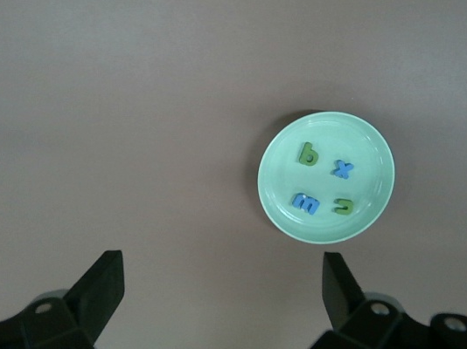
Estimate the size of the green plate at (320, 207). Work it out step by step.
Physical size ~ 19.9 cm
Edge pixels: (258, 177), (393, 177)
Size in pixels = 393 - 258 = 135 px
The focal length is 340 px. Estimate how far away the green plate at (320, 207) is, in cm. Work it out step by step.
Depth = focal length * physical size / size in pixels = 340 * 19.9 / 135 = 50.1 cm
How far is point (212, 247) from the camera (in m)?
0.536
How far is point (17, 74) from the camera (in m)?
0.470
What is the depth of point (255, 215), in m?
0.527
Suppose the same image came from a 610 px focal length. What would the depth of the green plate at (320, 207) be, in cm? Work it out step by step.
Depth = focal length * physical size / size in pixels = 610 * 19.9 / 135 = 89.9 cm
